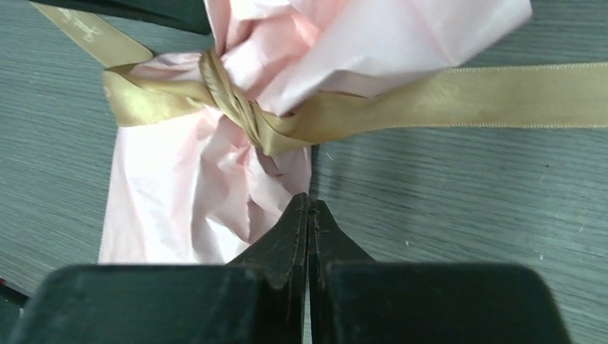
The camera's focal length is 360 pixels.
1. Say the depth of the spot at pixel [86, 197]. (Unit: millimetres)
Around 261mm.
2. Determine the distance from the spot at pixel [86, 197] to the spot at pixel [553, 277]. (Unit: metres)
Around 0.286m.
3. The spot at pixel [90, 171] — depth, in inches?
Around 10.1in.
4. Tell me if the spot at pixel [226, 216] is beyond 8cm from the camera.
Yes.
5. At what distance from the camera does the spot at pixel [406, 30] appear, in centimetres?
Around 10.4cm.
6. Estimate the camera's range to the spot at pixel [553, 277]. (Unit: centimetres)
Around 14.9cm.
